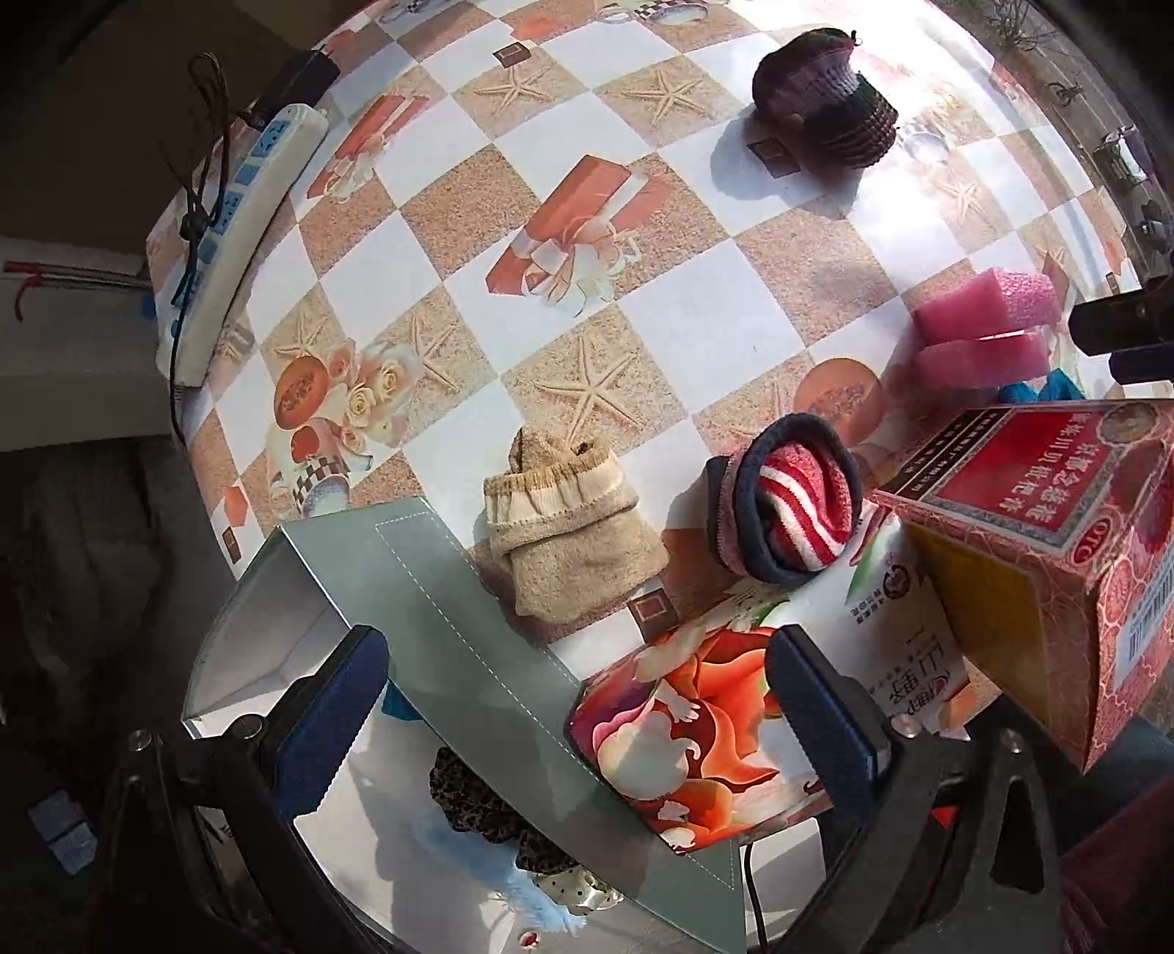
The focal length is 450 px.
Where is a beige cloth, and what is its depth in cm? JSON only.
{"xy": [569, 531], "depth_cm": 16.5}
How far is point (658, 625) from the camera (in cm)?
20.8
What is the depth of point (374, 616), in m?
0.137
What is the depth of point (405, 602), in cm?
15.6
